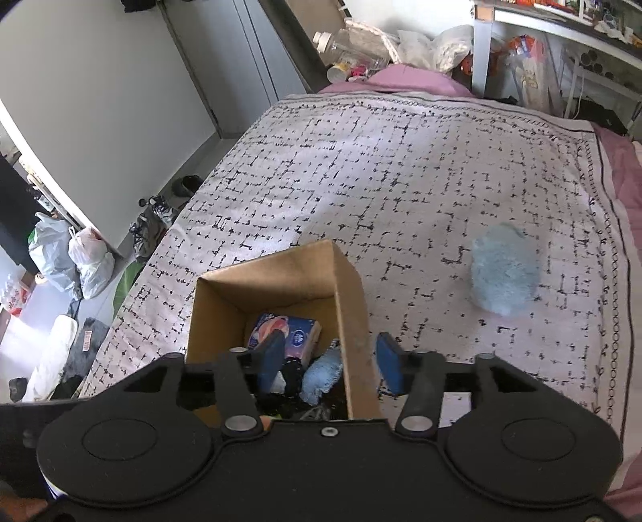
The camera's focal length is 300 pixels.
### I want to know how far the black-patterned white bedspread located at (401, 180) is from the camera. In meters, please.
0.420 meters

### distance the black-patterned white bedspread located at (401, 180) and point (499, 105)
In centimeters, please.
31.8 centimeters

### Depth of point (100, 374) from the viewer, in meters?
0.339 meters

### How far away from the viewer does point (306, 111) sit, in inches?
23.4 inches

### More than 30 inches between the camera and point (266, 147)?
no

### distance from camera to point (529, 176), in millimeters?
358 millimeters

